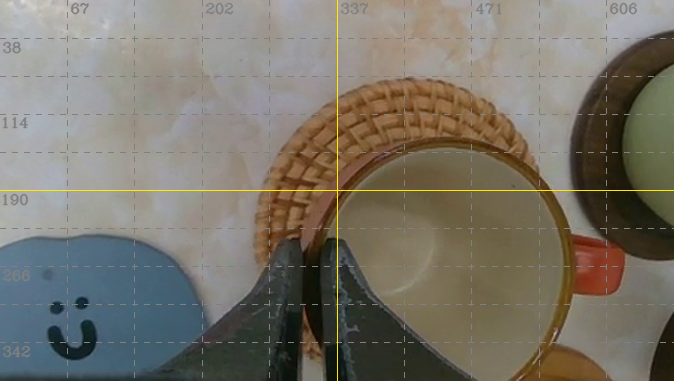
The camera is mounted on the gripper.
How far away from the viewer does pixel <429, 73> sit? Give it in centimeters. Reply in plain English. Estimated at 22.2 centimetres.
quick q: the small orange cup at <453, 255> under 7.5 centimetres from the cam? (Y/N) N.
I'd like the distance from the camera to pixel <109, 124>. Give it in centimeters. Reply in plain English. Around 19.8 centimetres.
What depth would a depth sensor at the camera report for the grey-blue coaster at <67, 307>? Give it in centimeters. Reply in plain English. Estimated at 20.4 centimetres.
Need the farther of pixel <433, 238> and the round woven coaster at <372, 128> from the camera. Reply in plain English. The round woven coaster at <372, 128> is farther.
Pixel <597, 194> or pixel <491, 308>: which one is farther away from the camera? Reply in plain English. Pixel <597, 194>, by depth.
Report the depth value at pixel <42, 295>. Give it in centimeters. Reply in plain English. It's roughly 20.1 centimetres from the lens.
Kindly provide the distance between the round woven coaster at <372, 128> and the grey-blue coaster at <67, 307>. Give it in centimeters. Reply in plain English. Close to 11.3 centimetres.
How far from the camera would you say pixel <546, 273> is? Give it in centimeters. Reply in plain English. That's 15.6 centimetres.
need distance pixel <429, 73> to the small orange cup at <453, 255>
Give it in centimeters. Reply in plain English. The distance is about 7.0 centimetres.
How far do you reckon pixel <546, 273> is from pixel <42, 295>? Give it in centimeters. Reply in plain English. The distance is about 15.0 centimetres.
